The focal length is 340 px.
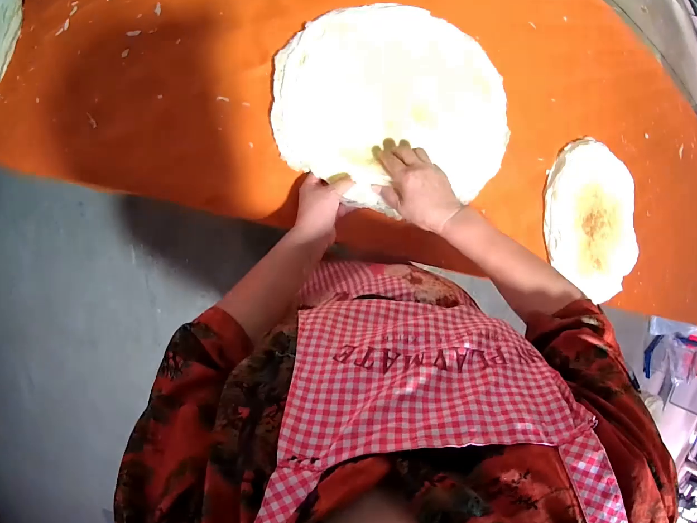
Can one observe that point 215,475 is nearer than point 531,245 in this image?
Yes

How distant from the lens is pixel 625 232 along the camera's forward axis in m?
0.709

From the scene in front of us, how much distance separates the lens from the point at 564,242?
0.640 meters

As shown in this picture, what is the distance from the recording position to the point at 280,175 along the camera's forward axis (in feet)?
1.639

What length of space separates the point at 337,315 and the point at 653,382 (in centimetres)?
367.4

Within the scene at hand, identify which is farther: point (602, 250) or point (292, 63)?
point (602, 250)

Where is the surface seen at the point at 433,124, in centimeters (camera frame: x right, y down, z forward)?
(14.1, -23.0, 53.2)

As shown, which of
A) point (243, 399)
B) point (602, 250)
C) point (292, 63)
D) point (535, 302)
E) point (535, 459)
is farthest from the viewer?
point (602, 250)

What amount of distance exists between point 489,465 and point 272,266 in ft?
1.081

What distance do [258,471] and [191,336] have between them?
8.14 inches

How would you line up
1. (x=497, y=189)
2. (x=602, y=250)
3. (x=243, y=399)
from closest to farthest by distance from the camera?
1. (x=243, y=399)
2. (x=497, y=189)
3. (x=602, y=250)

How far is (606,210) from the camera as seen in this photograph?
0.682 metres

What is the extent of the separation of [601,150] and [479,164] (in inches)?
16.60

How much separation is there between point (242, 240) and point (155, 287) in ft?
1.403

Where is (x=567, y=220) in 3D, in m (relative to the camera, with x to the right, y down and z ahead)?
(0.481, -0.089, 0.640)

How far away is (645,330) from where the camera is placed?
6.823 ft

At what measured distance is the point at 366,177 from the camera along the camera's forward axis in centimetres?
48.5

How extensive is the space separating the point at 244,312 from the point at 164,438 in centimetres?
19.2

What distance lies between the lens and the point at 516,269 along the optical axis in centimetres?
38.8

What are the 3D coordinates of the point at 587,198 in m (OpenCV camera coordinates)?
(0.564, -0.146, 0.656)

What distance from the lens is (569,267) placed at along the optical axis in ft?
2.144

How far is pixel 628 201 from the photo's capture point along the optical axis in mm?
698
